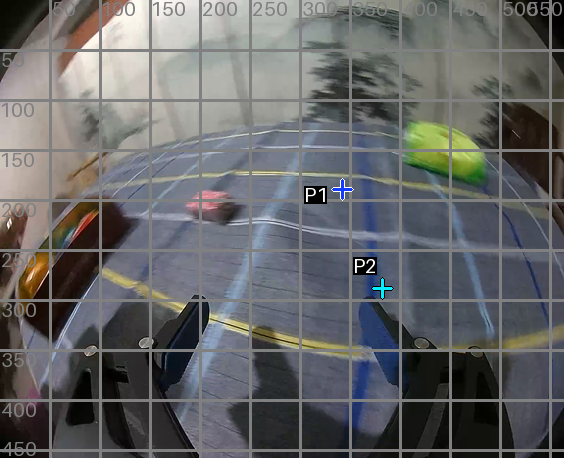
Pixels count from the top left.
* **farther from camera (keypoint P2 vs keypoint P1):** keypoint P1
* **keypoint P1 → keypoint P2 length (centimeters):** 14.2
